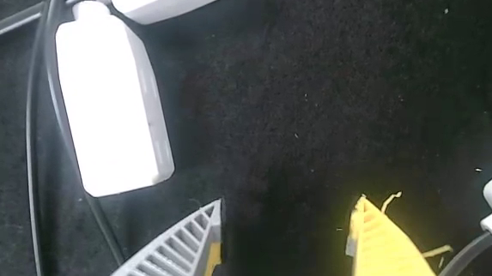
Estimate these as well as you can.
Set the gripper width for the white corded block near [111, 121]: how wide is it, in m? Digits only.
0.028

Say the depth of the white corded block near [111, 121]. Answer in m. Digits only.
0.109

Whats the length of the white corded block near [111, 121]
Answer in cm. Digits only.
5.9

